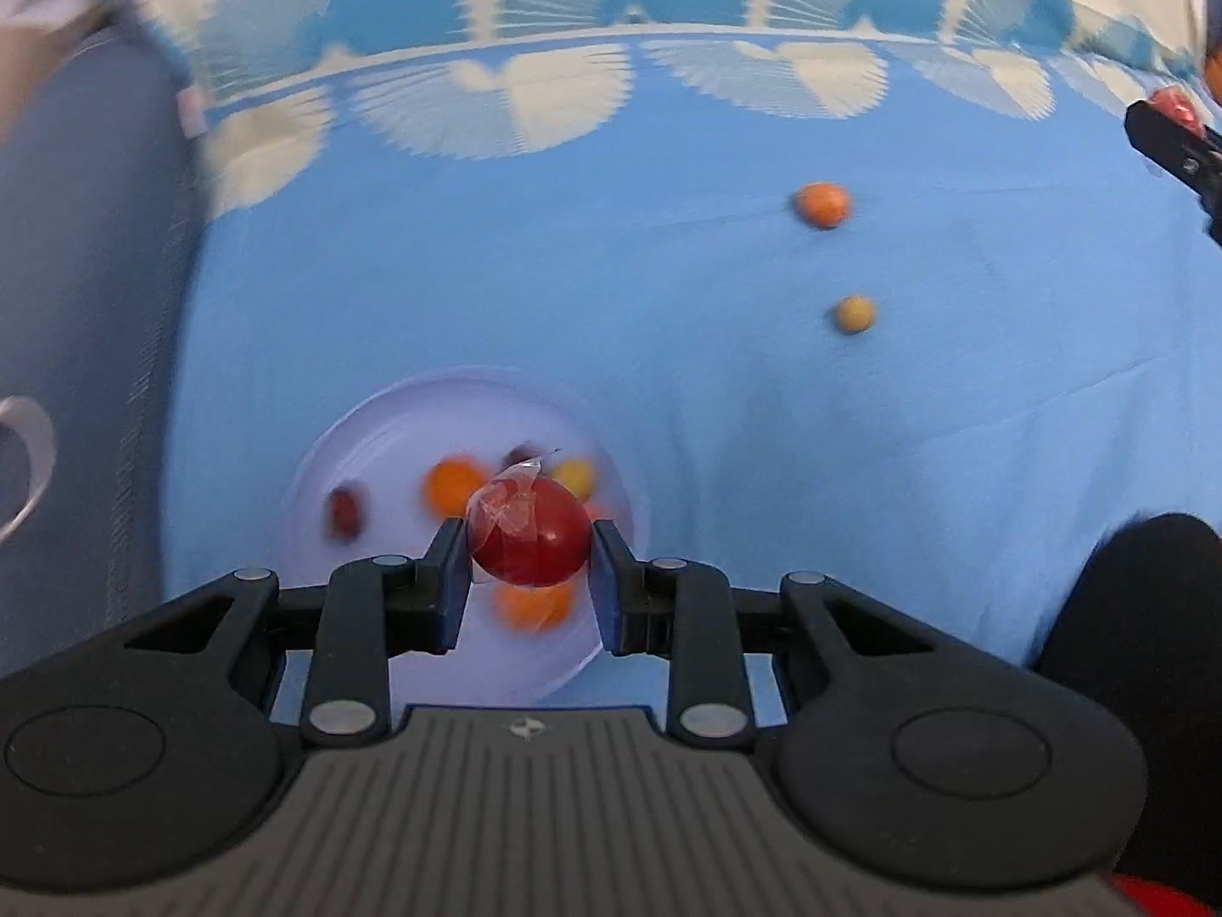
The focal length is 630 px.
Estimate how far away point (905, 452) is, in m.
0.348
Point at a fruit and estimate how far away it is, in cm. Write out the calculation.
Pixel: (529, 531)
Endpoints: (507, 583), (549, 478)
Size in pixels = √((549 − 507)² + (583 − 478)²) = 113 px
Physical size ≈ 2.7 cm
Depth = focal length × physical size ÷ size in pixels = 630 × 2.7 ÷ 113 = 15.1 cm
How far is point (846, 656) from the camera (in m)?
0.068
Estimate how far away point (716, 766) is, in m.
0.052
